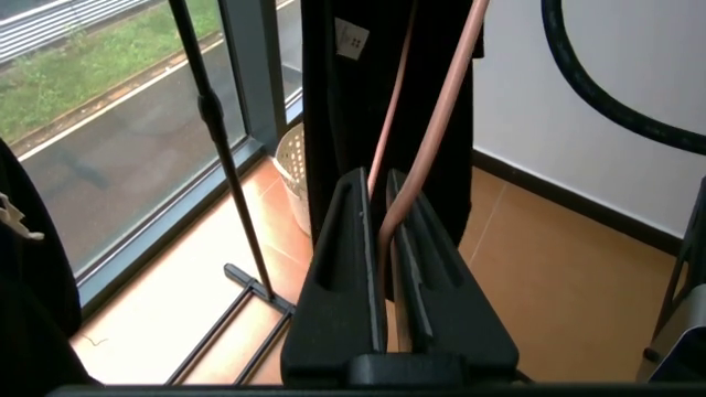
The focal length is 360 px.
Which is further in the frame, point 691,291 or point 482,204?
point 482,204

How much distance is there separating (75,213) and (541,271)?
1578 millimetres

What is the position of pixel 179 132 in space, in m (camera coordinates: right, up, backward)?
(-0.619, 0.238, -1.318)

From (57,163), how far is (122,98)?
0.839ft

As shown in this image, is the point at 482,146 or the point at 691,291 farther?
the point at 482,146

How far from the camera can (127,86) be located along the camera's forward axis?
107.1 cm

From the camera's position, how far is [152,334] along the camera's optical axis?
44.92 inches

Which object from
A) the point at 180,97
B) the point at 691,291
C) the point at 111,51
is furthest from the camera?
the point at 180,97

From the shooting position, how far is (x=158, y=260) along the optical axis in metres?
1.316

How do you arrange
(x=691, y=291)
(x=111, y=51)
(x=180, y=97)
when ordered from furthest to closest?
(x=180, y=97)
(x=111, y=51)
(x=691, y=291)

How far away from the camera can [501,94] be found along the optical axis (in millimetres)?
1355

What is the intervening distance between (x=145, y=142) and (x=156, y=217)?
0.305m

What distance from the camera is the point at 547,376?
3.529ft

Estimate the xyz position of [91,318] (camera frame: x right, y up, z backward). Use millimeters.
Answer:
(-843, -395, -1173)

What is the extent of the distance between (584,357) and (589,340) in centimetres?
6.8

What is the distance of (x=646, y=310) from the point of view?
47.54 inches

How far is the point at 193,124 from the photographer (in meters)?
1.358

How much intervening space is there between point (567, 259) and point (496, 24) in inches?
34.70

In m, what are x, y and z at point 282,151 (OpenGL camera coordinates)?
(-0.229, 0.161, -1.260)

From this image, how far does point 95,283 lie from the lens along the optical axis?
1209 millimetres

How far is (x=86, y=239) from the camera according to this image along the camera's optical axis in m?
1.198

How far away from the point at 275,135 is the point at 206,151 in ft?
0.935

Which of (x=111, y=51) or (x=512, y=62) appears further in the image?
(x=512, y=62)
